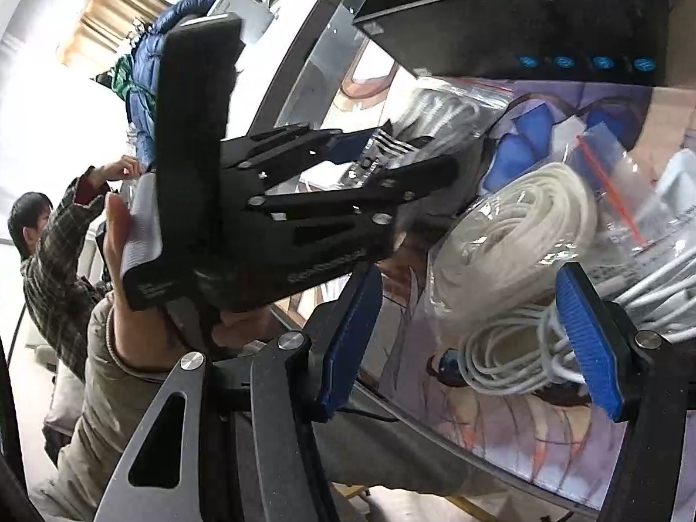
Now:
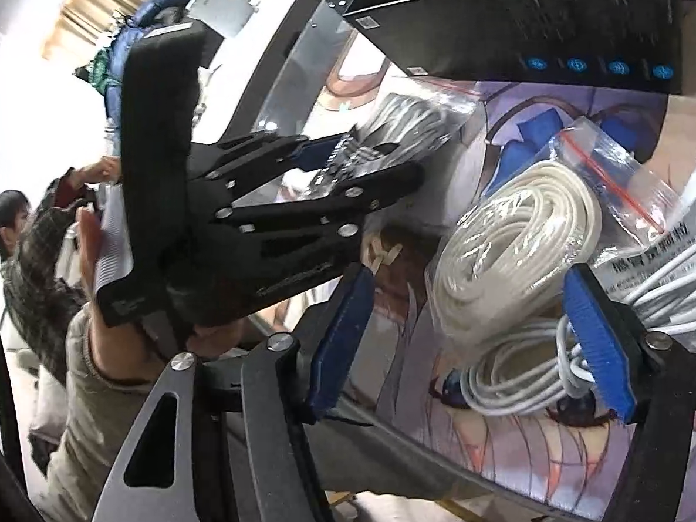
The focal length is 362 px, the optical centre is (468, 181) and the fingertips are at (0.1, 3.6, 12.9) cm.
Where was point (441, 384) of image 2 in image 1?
[437, 363]
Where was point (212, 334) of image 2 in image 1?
[238, 323]
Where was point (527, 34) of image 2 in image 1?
[520, 34]
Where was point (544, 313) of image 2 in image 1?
[537, 301]
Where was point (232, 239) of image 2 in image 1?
[261, 228]
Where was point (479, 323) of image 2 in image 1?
[475, 308]
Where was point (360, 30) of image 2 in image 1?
[368, 36]
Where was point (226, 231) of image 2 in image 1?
[257, 218]
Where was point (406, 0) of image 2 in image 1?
[407, 6]
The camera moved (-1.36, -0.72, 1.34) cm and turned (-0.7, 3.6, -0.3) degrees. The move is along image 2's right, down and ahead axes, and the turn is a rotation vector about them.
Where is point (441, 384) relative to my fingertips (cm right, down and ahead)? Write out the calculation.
In image 1: (437, 363)
Lens distortion: noticeable, but triangulation still works here
Corrected for the turn = (437, 363) rotated by (0.7, -3.6, 0.3) degrees = (413, 359)
Shift in x = 413 − 441 = -28 px
Pixels from centre = 413 − 468 = -55 px
Depth = (focal length × move right − pixels from centre × move ahead) ÷ shift = (362 × (-1.36) − (-55) × 1.34) ÷ (-28) = (-492.32 − (-73.7)) ÷ (-28) = -418.62 ÷ (-28) = 15.0 cm
Right of the camera ≈ -1.3 cm
Down from the camera ≈ 9.6 cm
From the fingertips = (right, down, depth) − fingertips = (-1.3, 9.6, 15.0) − (0.1, 3.6, 12.9) = (-1.4, 6.0, 2.1) cm
Between the fingers? no
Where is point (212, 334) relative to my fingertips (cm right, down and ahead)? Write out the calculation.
In image 1: (238, 323)
Lens distortion: too large to triangulate
Estimated depth ≈ 11.5 cm
Right of the camera ≈ -11.0 cm
Down from the camera ≈ 6.6 cm
From the fingertips = (right, down, depth) − fingertips = (-11.0, 6.6, 11.5) − (0.1, 3.6, 12.9) = (-11.1, 3.0, -1.4) cm
Between the fingers? no
